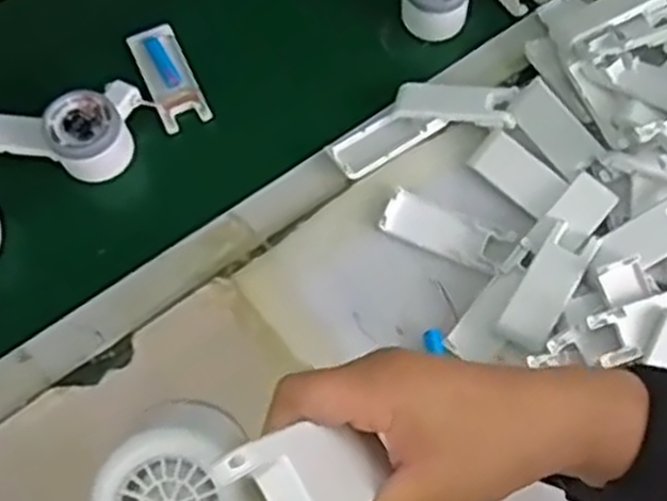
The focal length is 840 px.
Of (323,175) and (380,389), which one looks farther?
(323,175)

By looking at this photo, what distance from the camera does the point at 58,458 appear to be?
2.021 ft

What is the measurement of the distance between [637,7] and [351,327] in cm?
35.2

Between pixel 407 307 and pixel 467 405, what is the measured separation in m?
0.323

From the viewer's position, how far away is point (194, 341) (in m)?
0.643

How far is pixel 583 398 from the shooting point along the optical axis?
0.331 m

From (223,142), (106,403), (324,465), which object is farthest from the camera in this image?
(223,142)

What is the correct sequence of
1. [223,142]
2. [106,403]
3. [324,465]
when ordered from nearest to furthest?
[324,465], [106,403], [223,142]

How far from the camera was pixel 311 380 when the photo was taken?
0.324 metres

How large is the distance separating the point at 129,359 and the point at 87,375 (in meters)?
0.031

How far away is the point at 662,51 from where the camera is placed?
2.199 feet

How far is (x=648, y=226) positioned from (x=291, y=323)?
0.919ft

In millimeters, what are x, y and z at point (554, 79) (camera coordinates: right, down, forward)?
(182, -141, 678)

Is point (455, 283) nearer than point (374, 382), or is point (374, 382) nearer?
point (374, 382)

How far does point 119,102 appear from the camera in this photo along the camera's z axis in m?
0.694

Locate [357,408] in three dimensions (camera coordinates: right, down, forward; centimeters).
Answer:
(0.9, 5.9, 31.6)

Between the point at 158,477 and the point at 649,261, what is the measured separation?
0.433 metres

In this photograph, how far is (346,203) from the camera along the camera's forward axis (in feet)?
2.214

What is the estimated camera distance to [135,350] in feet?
2.126

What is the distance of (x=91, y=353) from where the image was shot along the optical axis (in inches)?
25.61

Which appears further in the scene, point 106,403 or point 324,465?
point 106,403

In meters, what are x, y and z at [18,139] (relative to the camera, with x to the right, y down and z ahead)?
(-0.248, -0.089, 0.700)

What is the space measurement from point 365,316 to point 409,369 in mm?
308
